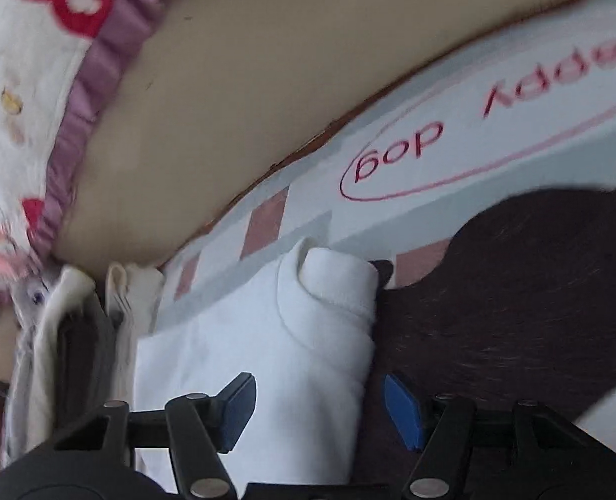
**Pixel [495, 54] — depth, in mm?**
204 millimeters

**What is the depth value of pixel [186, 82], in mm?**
296 millimeters

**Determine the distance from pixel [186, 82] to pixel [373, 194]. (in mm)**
194 millimeters

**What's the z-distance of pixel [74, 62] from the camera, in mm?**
276 millimeters

